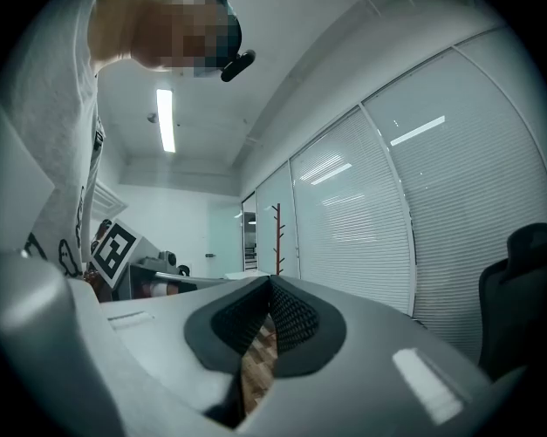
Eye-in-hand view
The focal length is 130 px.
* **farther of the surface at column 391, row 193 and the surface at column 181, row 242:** the surface at column 181, row 242
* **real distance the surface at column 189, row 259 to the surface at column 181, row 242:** 0.44 metres
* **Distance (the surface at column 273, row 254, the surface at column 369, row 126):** 2.03 metres
